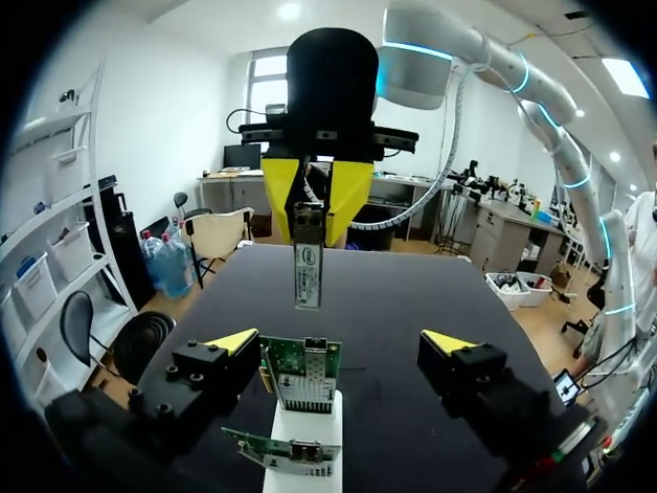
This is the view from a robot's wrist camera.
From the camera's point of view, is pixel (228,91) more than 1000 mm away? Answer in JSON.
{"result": true}
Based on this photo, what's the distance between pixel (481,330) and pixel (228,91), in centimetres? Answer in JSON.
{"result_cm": 373.4}
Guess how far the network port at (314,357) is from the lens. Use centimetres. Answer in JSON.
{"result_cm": 14.0}
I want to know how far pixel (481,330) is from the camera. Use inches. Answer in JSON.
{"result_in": 12.8}
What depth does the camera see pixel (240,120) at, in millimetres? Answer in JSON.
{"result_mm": 2675}
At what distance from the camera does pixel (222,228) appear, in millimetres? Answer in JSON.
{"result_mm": 1254}
